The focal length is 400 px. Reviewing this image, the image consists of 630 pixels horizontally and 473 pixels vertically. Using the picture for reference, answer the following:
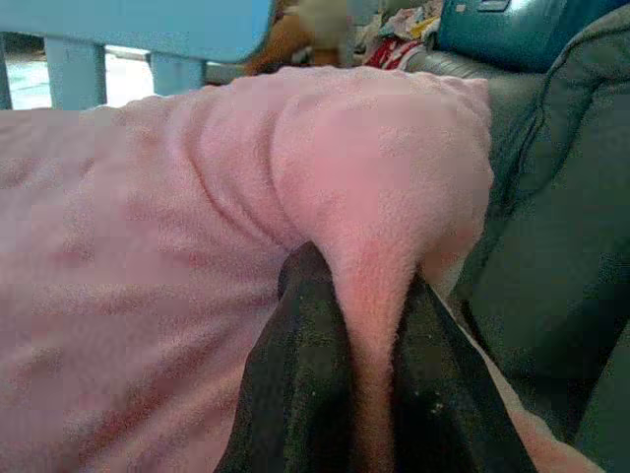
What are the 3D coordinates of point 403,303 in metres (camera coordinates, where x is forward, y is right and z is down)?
(0.066, 0.014, 0.011)

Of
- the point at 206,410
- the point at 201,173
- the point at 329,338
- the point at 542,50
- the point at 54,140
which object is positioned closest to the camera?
the point at 329,338

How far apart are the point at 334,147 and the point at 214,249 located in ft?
0.141

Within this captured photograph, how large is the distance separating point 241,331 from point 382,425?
4.5 cm

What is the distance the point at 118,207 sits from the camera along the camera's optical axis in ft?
0.357

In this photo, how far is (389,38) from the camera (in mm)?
1268

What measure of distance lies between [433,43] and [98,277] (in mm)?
1146

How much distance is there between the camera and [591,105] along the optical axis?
1.579 ft

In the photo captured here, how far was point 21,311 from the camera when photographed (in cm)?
9.2

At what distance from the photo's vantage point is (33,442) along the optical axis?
0.081 meters

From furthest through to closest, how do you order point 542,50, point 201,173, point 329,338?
point 542,50 → point 201,173 → point 329,338

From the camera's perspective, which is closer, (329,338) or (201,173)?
(329,338)

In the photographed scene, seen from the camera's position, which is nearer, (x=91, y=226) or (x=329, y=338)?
(x=329, y=338)

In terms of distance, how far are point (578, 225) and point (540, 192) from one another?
8.4 cm

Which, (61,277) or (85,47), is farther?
(85,47)

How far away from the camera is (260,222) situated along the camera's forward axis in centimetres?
10.5

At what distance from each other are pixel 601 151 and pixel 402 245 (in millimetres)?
523

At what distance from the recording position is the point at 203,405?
0.283 feet

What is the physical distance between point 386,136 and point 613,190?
487mm

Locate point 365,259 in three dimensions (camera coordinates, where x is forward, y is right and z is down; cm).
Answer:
(6.8, 0.9, 0.4)

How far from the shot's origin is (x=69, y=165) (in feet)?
0.429

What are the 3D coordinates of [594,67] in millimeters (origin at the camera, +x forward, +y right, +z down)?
(464, 325, -194)

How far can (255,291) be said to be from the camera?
103 millimetres
